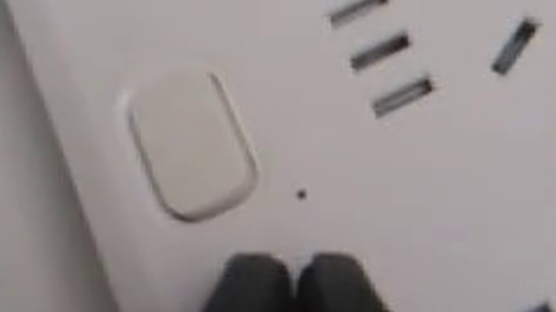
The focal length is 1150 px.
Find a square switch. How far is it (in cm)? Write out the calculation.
Pixel: (188, 144)
Edge pixels: (162, 77), (220, 213)
Span in the image = sqrt((220 - 162)^2 + (213 - 77)^2) = 148 px
True span: about 1.8 cm
Distance from the camera = focal length * true span / span in the image = 1150 * 1.8 / 148 = 14.0 cm
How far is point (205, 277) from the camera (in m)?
0.130
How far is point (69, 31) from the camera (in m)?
0.144
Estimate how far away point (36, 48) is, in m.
0.145
